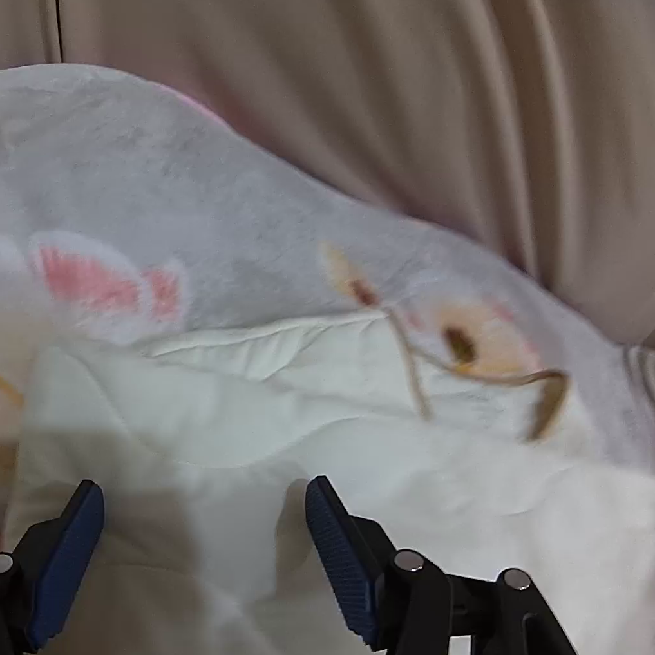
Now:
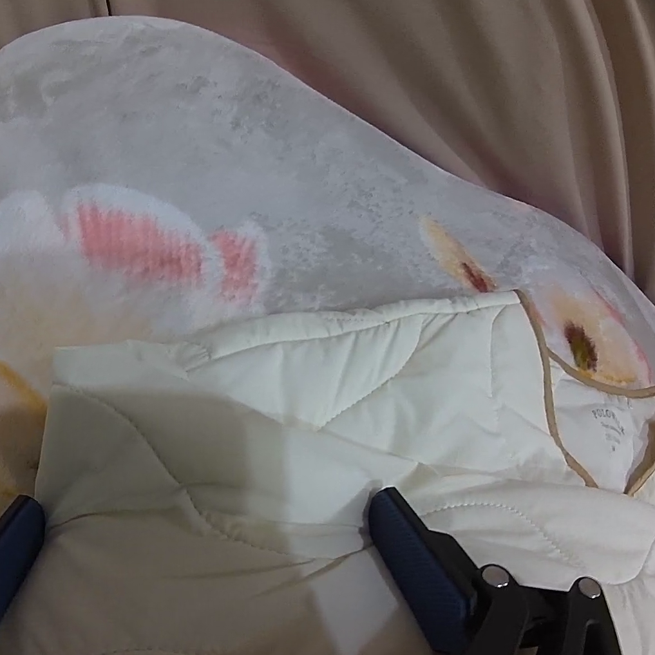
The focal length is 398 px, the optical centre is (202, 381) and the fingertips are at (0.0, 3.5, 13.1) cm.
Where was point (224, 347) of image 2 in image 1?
[159, 350]
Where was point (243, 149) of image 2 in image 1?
[171, 194]
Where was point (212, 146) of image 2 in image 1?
[146, 193]
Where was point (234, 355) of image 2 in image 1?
[166, 354]
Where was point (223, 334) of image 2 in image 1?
[156, 343]
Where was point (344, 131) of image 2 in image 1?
[258, 169]
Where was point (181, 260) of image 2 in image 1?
[122, 293]
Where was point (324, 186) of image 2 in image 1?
[237, 222]
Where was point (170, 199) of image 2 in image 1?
[113, 243]
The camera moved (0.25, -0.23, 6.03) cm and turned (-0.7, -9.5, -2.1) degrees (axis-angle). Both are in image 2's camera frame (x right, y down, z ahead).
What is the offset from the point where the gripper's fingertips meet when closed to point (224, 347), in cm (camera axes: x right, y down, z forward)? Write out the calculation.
Same point in image 1: (159, 350)
Lens distortion: small
Without the rotation = (159, 350) rotated by (0.7, 9.5, 2.1) degrees = (226, 345)
Disparity in x = 226 - 224 = 2 px, too small to triangulate
Depth: about 13.8 cm
Right of the camera = (x - centre x) * depth / focal length = (224 - 202) * 13.8 / 398 = 0.8 cm
Down from the camera = (y - centre y) * depth / focal length = (347 - 381) * 13.8 / 398 = -1.2 cm
From the fingertips = (right, down, depth) - fingertips = (0.8, -1.2, 13.8) - (0.0, 3.5, 13.1) = (0.8, -4.7, 0.7) cm
Is that point where the fingertips would close? no
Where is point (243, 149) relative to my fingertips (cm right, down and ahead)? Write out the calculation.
Same point in image 1: (171, 194)
Lens distortion: too large to triangulate
Depth: about 20.9 cm
Right of the camera: about 2.5 cm
Down from the camera: about -13.9 cm
From the fingertips = (right, down, depth) - fingertips = (2.5, -13.9, 20.9) - (0.0, 3.5, 13.1) = (2.5, -17.4, 7.8) cm
Is that point where the fingertips would close? no
